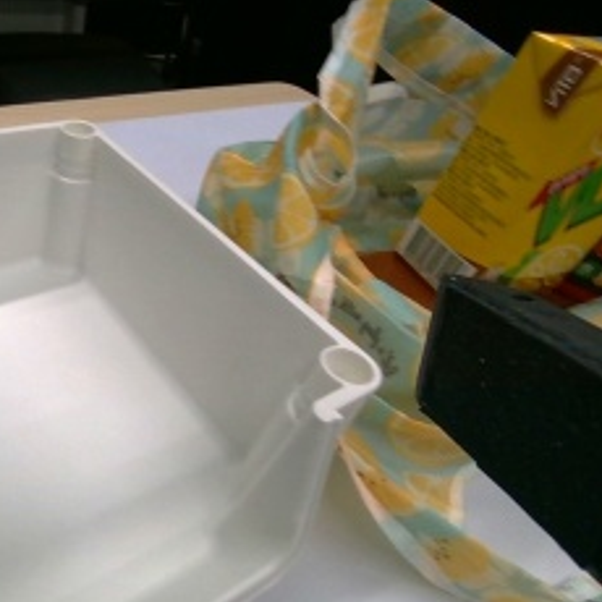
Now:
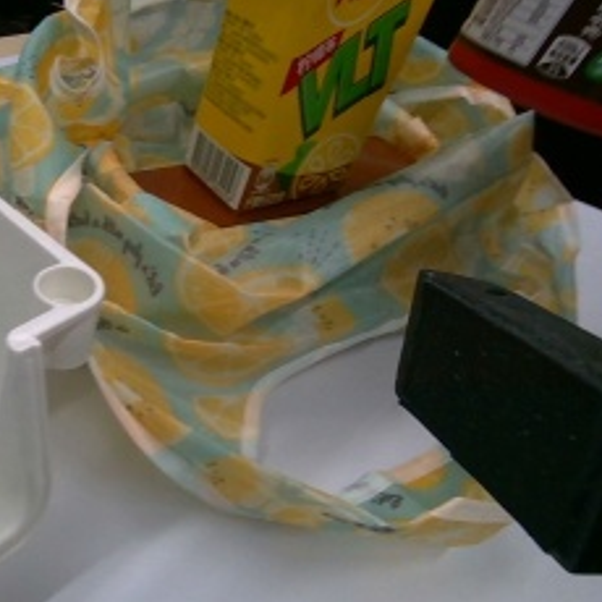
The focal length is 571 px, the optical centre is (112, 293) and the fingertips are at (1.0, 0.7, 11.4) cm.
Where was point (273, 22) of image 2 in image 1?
[532, 145]
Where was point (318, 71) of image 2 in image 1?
[565, 191]
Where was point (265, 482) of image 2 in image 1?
[499, 569]
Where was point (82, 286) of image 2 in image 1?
[362, 369]
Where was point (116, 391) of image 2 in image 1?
[352, 459]
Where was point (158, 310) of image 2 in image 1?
[390, 390]
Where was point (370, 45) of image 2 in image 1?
out of view
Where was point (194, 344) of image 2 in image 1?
[419, 425]
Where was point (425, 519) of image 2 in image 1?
out of view
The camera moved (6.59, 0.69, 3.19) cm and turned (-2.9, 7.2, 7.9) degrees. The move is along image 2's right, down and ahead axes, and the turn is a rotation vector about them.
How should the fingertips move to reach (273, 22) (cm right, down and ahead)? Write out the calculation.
Same point in image 1: (532, 145)
Lens distortion: small
With the camera's turn undone = (532, 145) rotated by (2.9, -7.2, -7.9) degrees = (412, 78)
Disparity in x = 412 - 273 = 139 px
Pixels from centre = 412 - 112 = 300 px
Depth = (focal length × move right - pixels from centre × move ahead) / disparity = (571 × 6.59 - 300 × 3.19) / 139 = (3762.89 - 957) / 139 = 2805.89 / 139 = 20.2 cm
Right of the camera ≈ 5.7 cm
Down from the camera ≈ -9.7 cm
Offset = (right, down, depth) - fingertips = (5.7, -9.7, 20.2) - (1.0, 0.7, 11.4) = (4.7, -10.4, 8.8) cm
Would closing now pinch that exact spot? no
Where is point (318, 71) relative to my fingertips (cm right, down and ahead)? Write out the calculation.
Same point in image 1: (565, 191)
Lens distortion: small
With the camera's turn undone = (565, 191) rotated by (2.9, -7.2, -7.9) degrees = (445, 118)
Disparity in x = 445 - 318 = 127 px
Pixels from centre = 445 - 112 = 333 px
Depth = (focal length × move right - pixels from centre × move ahead) / disparity = (571 × 6.59 - 333 × 3.19) / 127 = (3762.89 - 1062.27) / 127 = 2700.62 / 127 = 21.3 cm
Right of the camera = (x - centre x) × depth / focal length = (318 - 112) × 21.3 / 571 = 7.7 cm
Down from the camera = (y - centre y) × depth / focal length = (71 - 293) × 21.3 / 571 = -8.3 cm
Offset = (right, down, depth) - fingertips = (7.7, -8.3, 21.3) - (1.0, 0.7, 11.4) = (6.7, -9.0, 9.9) cm
Would closing now pinch that exact spot? no
